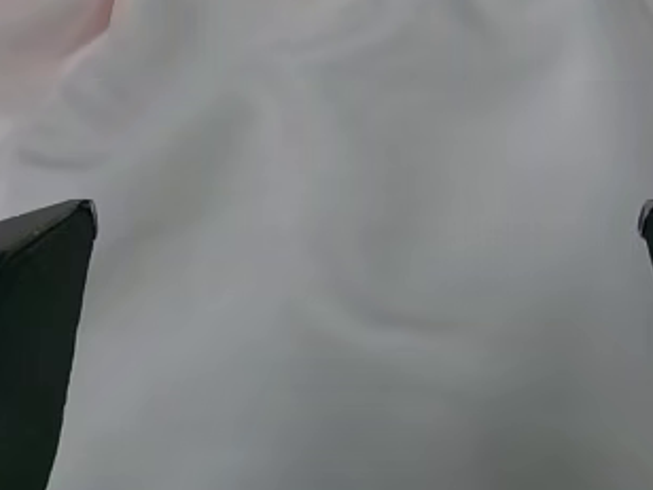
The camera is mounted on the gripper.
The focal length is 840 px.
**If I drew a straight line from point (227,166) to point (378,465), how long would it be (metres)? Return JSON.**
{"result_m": 0.07}

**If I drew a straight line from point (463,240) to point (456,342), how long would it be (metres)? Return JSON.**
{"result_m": 0.02}

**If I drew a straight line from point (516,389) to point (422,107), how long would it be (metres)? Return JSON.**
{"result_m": 0.07}

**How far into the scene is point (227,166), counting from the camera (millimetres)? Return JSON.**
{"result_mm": 186}

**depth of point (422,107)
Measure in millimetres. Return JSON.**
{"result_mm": 191}

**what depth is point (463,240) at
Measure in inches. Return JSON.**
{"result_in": 7}

